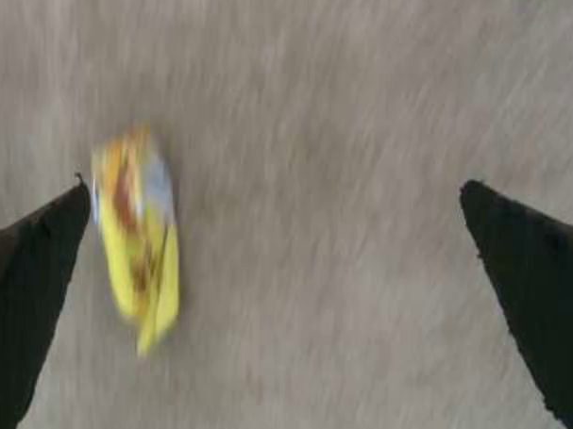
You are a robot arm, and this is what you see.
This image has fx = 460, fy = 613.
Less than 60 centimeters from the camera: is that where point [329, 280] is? yes
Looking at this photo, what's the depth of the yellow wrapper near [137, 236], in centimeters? 28.5 centimeters
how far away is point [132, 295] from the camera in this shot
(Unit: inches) 11.0 inches
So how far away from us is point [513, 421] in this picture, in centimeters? 28.1 centimeters
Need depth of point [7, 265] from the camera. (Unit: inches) 3.2 inches
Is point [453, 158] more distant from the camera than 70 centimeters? no
